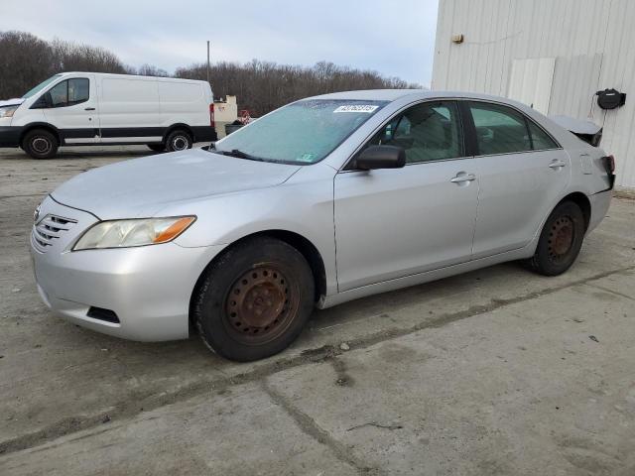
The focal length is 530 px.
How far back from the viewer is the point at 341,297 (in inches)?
128

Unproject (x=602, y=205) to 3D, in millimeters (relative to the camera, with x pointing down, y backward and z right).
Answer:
(-290, -4754, 2567)

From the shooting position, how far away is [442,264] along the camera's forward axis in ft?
12.1

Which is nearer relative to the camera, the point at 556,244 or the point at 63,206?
the point at 63,206

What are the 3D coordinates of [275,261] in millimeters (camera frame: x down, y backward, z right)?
(127, -2871, -229)

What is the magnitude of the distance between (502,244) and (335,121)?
1.63m

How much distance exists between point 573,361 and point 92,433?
262 cm

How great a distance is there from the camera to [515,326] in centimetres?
356

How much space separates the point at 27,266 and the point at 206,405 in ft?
9.26

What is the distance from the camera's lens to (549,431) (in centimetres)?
242

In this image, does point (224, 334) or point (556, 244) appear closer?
point (224, 334)

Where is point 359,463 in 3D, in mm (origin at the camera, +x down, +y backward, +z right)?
(931, -2178, 174)

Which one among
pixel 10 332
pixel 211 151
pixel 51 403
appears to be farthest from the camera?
pixel 211 151

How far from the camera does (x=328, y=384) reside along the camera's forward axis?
278cm

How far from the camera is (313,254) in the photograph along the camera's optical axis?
308 cm

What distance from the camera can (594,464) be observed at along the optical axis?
2.21 meters

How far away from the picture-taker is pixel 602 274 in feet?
15.6

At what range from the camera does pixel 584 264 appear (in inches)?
198

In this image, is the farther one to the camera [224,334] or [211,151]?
[211,151]

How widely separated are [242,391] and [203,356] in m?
0.47

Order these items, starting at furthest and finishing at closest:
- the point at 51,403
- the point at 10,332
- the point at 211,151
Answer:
the point at 211,151
the point at 10,332
the point at 51,403

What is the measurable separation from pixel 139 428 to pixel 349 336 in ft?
4.65

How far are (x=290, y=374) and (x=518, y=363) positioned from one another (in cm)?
132
